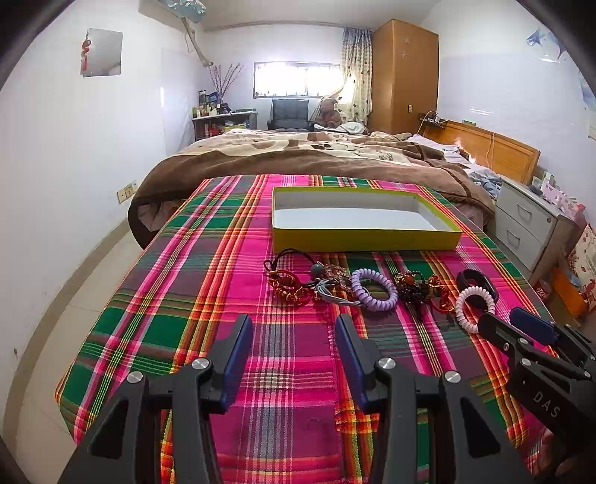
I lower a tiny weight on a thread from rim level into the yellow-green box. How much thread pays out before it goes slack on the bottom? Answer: 3.2 cm.
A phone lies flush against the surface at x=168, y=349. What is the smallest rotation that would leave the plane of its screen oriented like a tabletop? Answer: 0°.
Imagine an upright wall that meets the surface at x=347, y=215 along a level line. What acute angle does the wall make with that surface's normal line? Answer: 1°.
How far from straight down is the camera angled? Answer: 57°.
